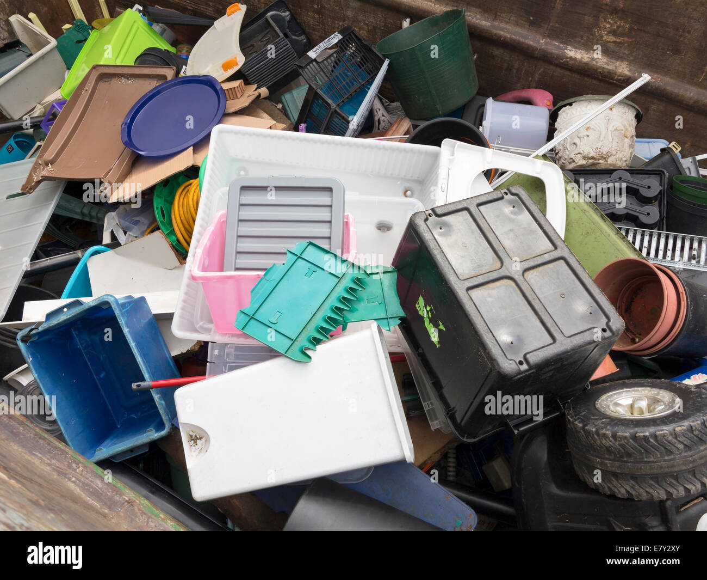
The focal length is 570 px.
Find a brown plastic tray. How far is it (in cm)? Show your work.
Location: (95, 127)
Endpoints: (32, 190), (142, 67)
Apparent size = sqrt((142 - 32)**2 + (190 - 67)**2) = 165 px
Actual size ~ 50.2 cm
Depth = focal length * actual size / apparent size = 570 * 50.2 / 165 = 173.4 cm
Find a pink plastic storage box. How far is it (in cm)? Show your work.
Location: (238, 282)
Endpoints: (202, 286), (354, 231)
Apparent size = sqrt((354 - 202)**2 + (286 - 231)**2) = 162 px
Actual size ~ 35.2 cm
Depth = focal length * actual size / apparent size = 570 * 35.2 / 162 = 123.9 cm
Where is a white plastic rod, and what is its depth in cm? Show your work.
Location: (582, 123)
Endpoints: (491, 185), (650, 75)
Apparent size = sqrt((650 - 491)**2 + (185 - 75)**2) = 193 px
Actual size ~ 51.7 cm
Depth = focal length * actual size / apparent size = 570 * 51.7 / 193 = 152.7 cm
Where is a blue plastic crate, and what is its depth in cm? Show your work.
Location: (103, 374)
Endpoints: (70, 301), (138, 452)
Apparent size = sqrt((138 - 70)**2 + (452 - 301)**2) = 166 px
Actual size ~ 37.9 cm
Depth = focal length * actual size / apparent size = 570 * 37.9 / 166 = 130.1 cm
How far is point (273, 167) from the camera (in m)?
1.524
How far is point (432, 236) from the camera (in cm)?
108.1
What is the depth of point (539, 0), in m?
1.853
